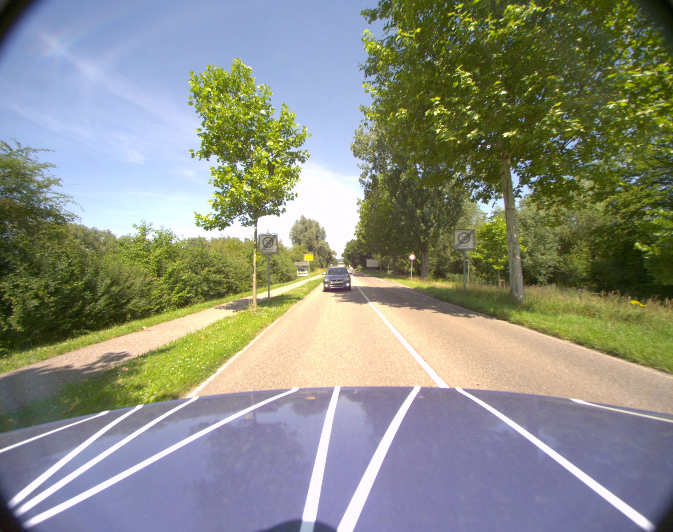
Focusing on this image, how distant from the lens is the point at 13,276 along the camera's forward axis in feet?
18.3

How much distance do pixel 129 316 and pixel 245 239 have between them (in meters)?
18.9

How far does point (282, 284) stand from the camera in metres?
25.6

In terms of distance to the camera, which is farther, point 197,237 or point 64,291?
point 197,237

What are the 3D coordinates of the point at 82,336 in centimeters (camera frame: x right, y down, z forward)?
(-745, 196, 689)

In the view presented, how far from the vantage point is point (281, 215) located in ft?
29.5

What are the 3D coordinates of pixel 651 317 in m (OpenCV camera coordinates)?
(6.86, 1.07, 5.18)

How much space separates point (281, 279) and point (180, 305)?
54.5 feet

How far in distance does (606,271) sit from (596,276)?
2877 millimetres

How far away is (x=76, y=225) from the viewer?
25.0 ft

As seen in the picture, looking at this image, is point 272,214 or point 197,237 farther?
point 197,237

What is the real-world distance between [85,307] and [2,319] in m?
1.60

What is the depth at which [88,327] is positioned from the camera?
23.1 ft

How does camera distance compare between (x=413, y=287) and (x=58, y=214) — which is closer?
(x=58, y=214)

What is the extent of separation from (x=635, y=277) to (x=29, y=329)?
28927 mm

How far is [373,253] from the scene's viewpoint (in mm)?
74522

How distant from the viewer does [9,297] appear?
512 cm

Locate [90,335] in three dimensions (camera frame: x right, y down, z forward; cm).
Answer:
(-755, 204, 721)

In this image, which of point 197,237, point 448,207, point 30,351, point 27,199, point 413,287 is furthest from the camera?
point 448,207

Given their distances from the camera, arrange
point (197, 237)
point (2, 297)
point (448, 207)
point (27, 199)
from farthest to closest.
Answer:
point (448, 207) > point (197, 237) > point (27, 199) > point (2, 297)

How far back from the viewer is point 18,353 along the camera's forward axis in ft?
18.6

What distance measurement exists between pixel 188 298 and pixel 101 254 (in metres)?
3.55

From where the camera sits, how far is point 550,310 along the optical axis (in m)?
6.93
